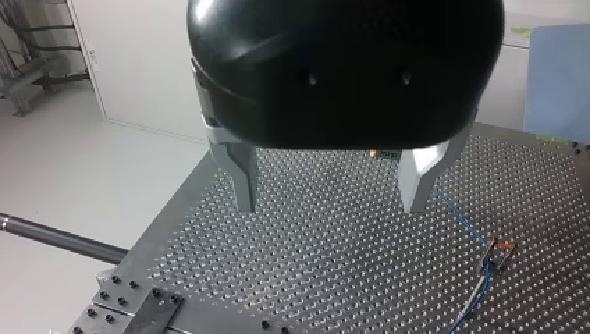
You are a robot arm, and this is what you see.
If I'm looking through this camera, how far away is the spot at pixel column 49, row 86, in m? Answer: That's 2.28 m.
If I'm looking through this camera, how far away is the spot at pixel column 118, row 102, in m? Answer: That's 2.00 m.
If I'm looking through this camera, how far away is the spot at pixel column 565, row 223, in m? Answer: That's 0.80 m.
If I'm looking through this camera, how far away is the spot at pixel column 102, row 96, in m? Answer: That's 2.01 m.
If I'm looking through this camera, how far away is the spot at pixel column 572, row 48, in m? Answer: That's 1.05 m.
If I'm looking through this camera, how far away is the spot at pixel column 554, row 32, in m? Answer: That's 1.06 m.
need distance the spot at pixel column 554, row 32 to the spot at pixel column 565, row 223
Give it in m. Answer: About 0.54 m, straight-line.
